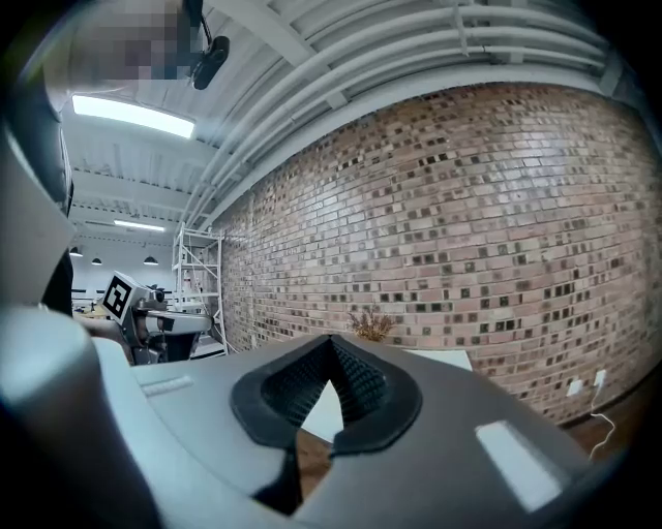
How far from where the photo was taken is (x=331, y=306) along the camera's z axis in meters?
0.994

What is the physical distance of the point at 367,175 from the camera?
90.5cm

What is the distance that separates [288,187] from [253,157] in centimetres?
100.7

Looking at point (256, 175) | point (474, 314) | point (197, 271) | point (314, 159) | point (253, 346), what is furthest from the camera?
point (197, 271)

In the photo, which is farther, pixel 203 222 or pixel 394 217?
pixel 203 222

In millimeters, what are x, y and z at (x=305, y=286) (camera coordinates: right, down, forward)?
(-197, 185, 1124)

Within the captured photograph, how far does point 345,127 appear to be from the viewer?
1.014 metres

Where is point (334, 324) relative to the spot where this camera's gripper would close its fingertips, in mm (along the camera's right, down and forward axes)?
(20, 360, 866)

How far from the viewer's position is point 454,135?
60.9 centimetres

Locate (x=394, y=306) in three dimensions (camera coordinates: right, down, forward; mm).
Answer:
(330, 240, 784)

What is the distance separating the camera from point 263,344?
1.391 m

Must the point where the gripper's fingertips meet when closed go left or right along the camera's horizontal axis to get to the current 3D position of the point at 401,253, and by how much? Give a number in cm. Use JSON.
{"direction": "right", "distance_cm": 37.0}

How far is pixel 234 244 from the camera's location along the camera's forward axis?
72.77 inches

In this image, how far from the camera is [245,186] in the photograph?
1.816 m

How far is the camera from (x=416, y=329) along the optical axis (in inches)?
28.03

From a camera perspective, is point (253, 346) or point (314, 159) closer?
point (314, 159)

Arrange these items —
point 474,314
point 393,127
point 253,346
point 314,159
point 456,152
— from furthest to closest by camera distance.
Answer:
1. point 253,346
2. point 314,159
3. point 393,127
4. point 456,152
5. point 474,314

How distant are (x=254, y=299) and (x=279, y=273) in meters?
0.496

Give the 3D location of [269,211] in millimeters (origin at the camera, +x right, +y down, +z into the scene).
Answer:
(-621, -495, 1440)

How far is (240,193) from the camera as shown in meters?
1.881

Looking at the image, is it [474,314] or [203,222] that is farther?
[203,222]

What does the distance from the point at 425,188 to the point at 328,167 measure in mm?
712

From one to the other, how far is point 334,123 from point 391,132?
21.73 inches

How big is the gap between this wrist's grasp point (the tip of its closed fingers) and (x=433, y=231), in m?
0.806

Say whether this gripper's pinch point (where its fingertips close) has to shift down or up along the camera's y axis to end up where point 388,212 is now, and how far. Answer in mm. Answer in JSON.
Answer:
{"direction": "up", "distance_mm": 329}

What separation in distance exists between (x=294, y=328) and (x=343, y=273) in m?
0.626

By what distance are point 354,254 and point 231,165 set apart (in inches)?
71.42
